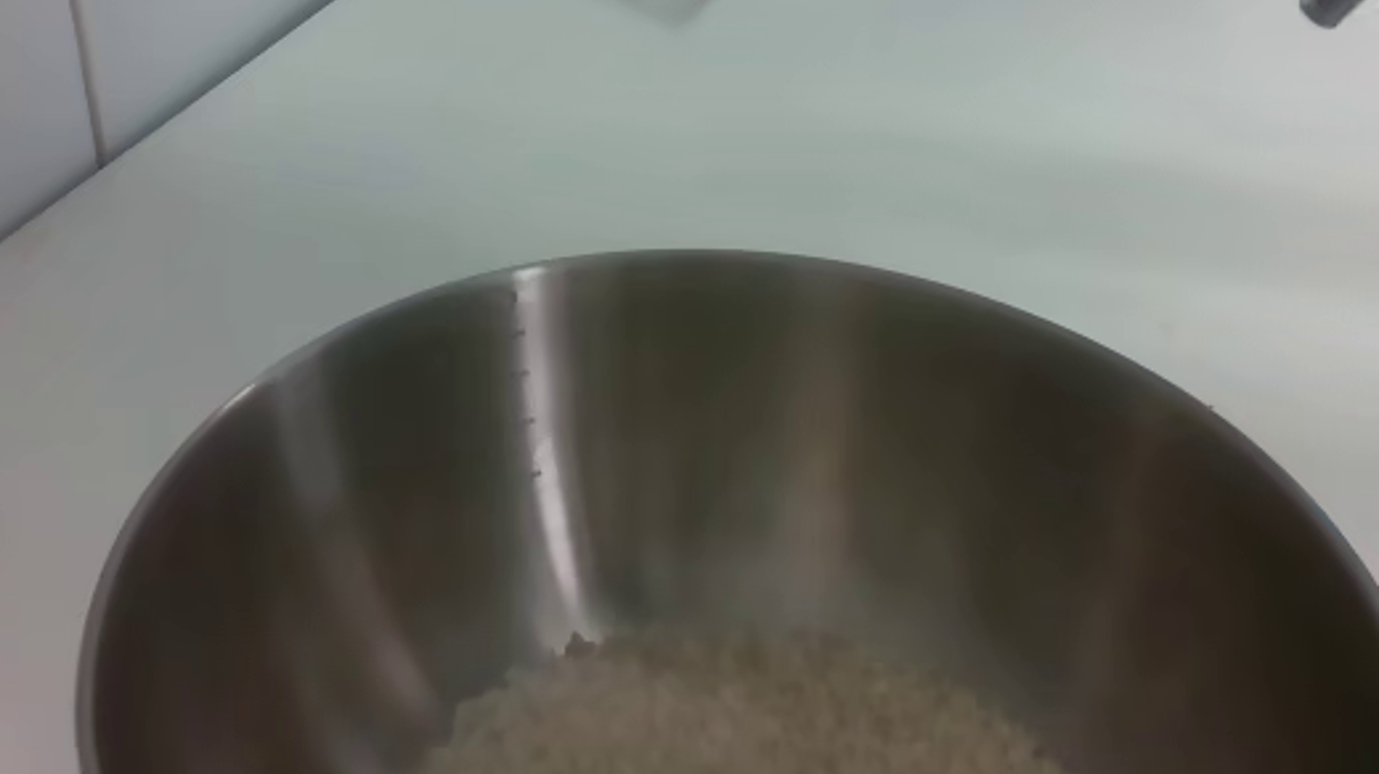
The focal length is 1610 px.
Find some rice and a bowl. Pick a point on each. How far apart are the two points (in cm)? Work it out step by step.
Rice: pixel (770, 740), depth ≈ 35.8 cm
Bowl: pixel (372, 462), depth ≈ 36.0 cm
Gap in the image plane ≈ 10.7 cm
Depth gap = 36.0 - 35.8 = 0.2 cm
Distance = sqrt(gap in the image plane^2 + depth gap^2) = sqrt(10.7^2 + 0.2^2) = 10.7 cm
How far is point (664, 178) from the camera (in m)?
0.59
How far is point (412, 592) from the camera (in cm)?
36.5
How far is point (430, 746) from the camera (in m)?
0.36
